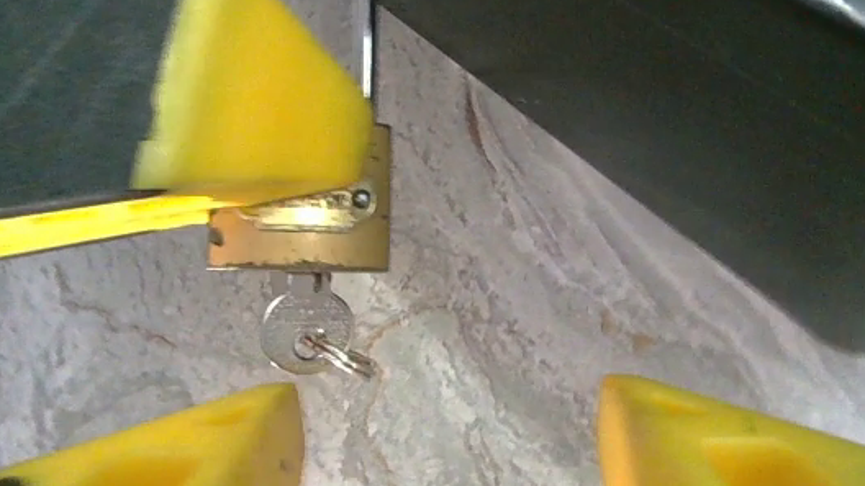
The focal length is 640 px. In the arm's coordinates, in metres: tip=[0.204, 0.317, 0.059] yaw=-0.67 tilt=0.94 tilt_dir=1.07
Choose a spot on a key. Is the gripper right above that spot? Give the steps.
Key: pixel (308, 324)
Going straight down, the gripper lands at: (499, 434)
Offset right in the image ~ -0.024 m
Offset up in the image ~ 0.016 m
Image right, in the arm's axes = (cos(yaw), sin(yaw)) = (cos(-0.67), sin(-0.67)) = (0.784, -0.621)
Image up, in the arm's axes = (-sin(yaw), cos(yaw)) = (0.621, 0.784)
Move = offset right * image right + offset up * image up = -0.024 * (0.784, -0.621) + 0.016 * (0.621, 0.784) = (-0.009, 0.027) m
New position = tip + move = (0.204, 0.317) + (-0.009, 0.027) = (0.195, 0.344) m
Length of the move = sqrt((-0.009)**2 + 0.027**2) = 0.028 m
Lined up (within 0.02 m)? 0.028 >= 0.02, so no
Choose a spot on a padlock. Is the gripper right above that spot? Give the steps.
Padlock: pixel (323, 233)
Going straight down, the gripper lands at: (499, 434)
Offset right in the image ~ -0.018 m
Offset up in the image ~ 0.028 m
Image right, in the arm's axes = (cos(yaw), sin(yaw)) = (cos(-0.67), sin(-0.67)) = (0.784, -0.621)
Image up, in the arm's axes = (-sin(yaw), cos(yaw)) = (0.621, 0.784)
Move = offset right * image right + offset up * image up = -0.018 * (0.784, -0.621) + 0.028 * (0.621, 0.784) = (0.003, 0.033) m
New position = tip + move = (0.204, 0.317) + (0.003, 0.033) = (0.207, 0.350) m
Length of the move = sqrt(0.003**2 + 0.033**2) = 0.033 m
Lined up (within 0.02 m)? 0.033 >= 0.02, so no
